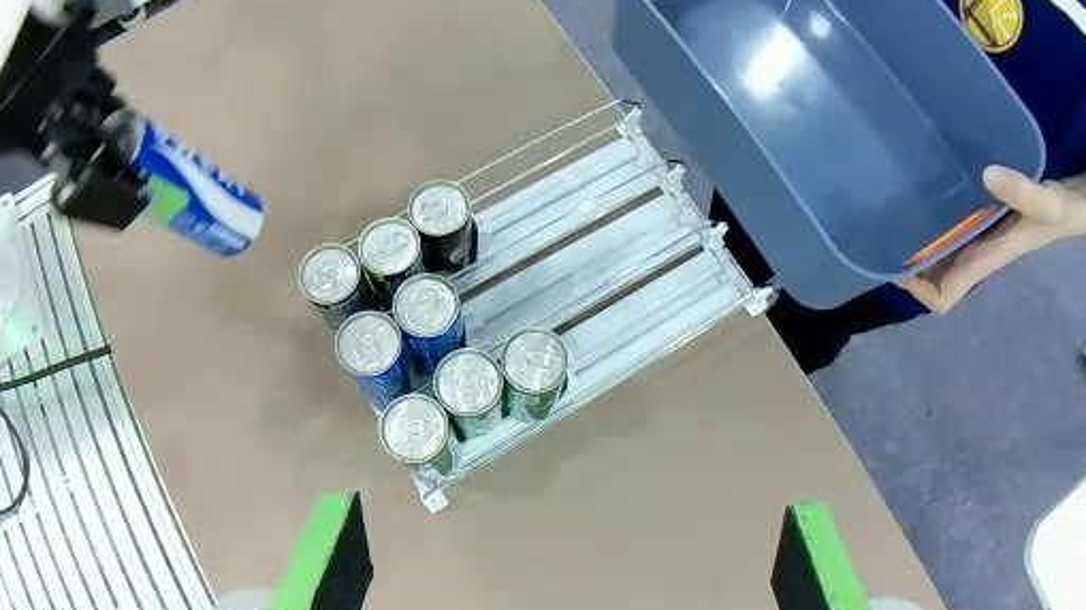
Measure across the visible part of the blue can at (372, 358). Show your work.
Real span ≈ 4.7 cm
Edge pixels: (351, 374), (401, 337)
Span in pixels = √((401 − 351)² + (374 − 337)²) = 62 px
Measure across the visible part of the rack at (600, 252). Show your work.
Real span ≈ 25.8 cm
Edge pixels: (462, 179), (596, 395)
Span in pixels = √((596 − 462)² + (395 − 179)²) = 254 px
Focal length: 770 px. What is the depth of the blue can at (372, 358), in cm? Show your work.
Distance = focal length × real span / span in pixels = 770 × 4.7 / 62 = 58.4 cm
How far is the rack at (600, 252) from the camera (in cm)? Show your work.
Distance = focal length × real span / span in pixels = 770 × 25.8 / 254 = 78.2 cm
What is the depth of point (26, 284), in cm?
83.6
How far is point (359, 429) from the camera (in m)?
0.69
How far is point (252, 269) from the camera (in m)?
0.73
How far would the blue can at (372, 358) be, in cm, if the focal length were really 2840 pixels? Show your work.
Distance = focal length × real span / span in pixels = 2840 × 4.7 / 62 = 215.3 cm
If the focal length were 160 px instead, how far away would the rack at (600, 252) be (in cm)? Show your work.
Distance = focal length × real span / span in pixels = 160 × 25.8 / 254 = 16.3 cm
